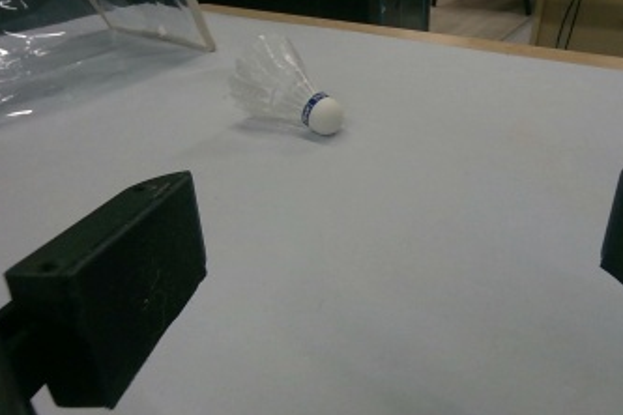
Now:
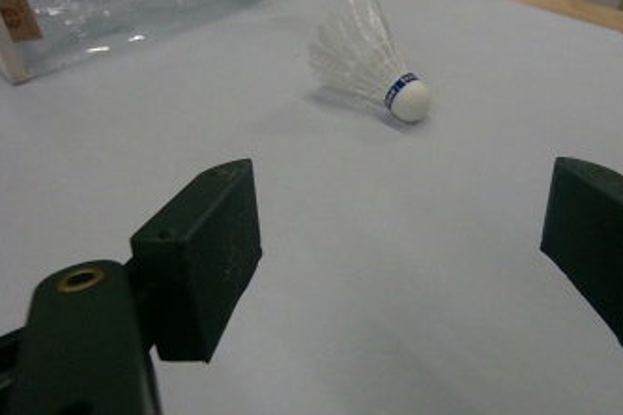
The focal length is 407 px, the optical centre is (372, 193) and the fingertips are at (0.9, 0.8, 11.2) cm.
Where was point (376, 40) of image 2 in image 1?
[288, 67]
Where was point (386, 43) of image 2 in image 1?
[298, 70]
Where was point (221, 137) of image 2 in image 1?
[151, 166]
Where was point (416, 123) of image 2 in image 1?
[334, 135]
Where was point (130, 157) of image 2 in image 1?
[57, 192]
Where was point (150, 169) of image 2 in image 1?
[78, 199]
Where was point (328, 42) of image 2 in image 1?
[245, 73]
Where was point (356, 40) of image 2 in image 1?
[270, 69]
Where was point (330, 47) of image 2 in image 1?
[247, 78]
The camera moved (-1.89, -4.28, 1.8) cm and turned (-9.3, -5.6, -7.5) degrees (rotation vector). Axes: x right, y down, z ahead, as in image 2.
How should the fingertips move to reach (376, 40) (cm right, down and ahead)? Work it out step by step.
In image 1: (288, 67)
Lens distortion: small
Without the rotation = (288, 67) rotated by (9.3, 5.6, 7.5) degrees = (347, -16)
Disparity in y = -16 − 40 = -56 px
Pixels from centre = -16 − 193 = -209 px
Depth = (focal length × move down − pixels from centre × move ahead) / disparity = (407 × (-4.28) − (-209) × 1.8) / (-56) = (-1741.96 − (-376.2)) / (-56) = -1365.76 / (-56) = 24.4 cm
Right of the camera = (x − centre x) × depth / focal length = (376 − 372) × 24.4 / 407 = 0.2 cm
Down from the camera = (y − centre y) × depth / focal length = (40 − 193) × 24.4 / 407 = -9.2 cm
From the fingertips = (right, down, depth) − fingertips = (0.2, -9.2, 24.4) − (0.9, 0.8, 11.2) = (-0.7, -10.0, 13.2) cm
Between the fingers? no
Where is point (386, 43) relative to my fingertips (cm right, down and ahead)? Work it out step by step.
In image 1: (298, 70)
Lens distortion: small
Without the rotation = (298, 70) rotated by (9.3, 5.6, 7.5) degrees = (357, -11)
Disparity in y = -11 − 43 = -54 px
Pixels from centre = -11 − 193 = -204 px
Depth = (focal length × move down − pixels from centre × move ahead) / disparity = (407 × (-4.28) − (-204) × 1.8) / (-54) = (-1741.96 − (-367.2)) / (-54) = -1374.76 / (-54) = 25.5 cm
Right of the camera = (x − centre x) × depth / focal length = (386 − 372) × 25.5 / 407 = 0.9 cm
Down from the camera = (y − centre y) × depth / focal length = (43 − 193) × 25.5 / 407 = -9.4 cm
From the fingertips = (right, down, depth) − fingertips = (0.9, -9.4, 25.5) − (0.9, 0.8, 11.2) = (0.0, -10.2, 14.3) cm
Between the fingers? no
